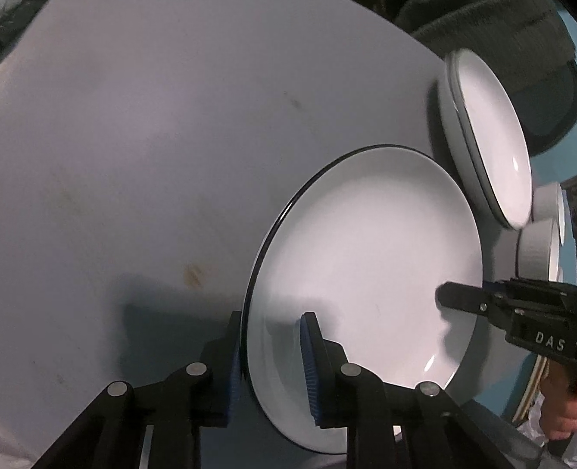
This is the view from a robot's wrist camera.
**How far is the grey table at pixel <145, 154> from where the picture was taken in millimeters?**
102

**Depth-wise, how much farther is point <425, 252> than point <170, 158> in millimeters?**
45

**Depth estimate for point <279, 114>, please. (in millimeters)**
128

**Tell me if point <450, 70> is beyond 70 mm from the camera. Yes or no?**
yes

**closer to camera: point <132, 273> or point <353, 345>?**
point <132, 273>

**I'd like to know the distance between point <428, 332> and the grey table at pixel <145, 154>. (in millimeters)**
198

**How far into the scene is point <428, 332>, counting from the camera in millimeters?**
156

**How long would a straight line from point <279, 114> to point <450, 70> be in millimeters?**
158

